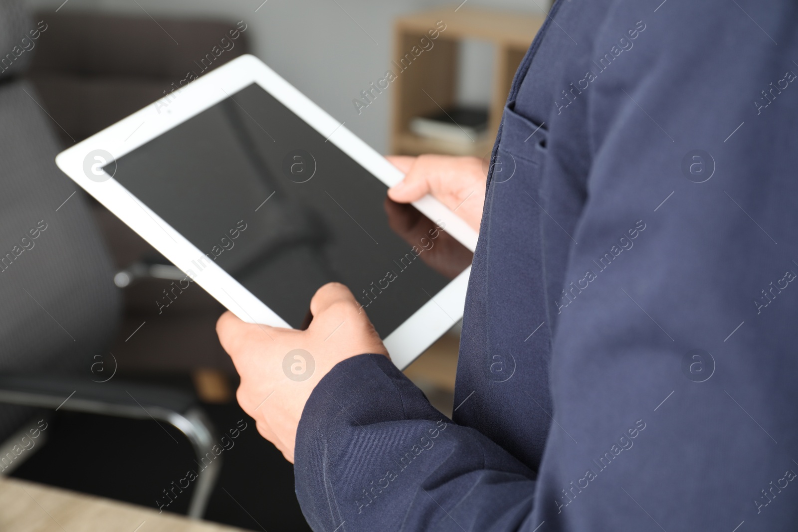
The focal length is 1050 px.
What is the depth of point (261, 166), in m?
0.589
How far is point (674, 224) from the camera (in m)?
0.366
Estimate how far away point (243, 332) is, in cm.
52.3
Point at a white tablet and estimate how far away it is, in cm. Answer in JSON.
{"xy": [279, 208], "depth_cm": 57.6}
